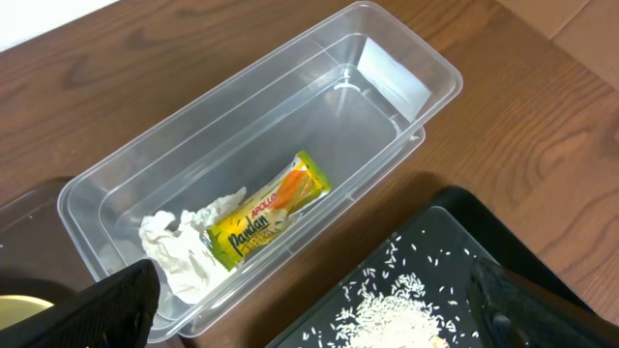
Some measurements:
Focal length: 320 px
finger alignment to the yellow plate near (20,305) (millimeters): 242 left, then 141 down
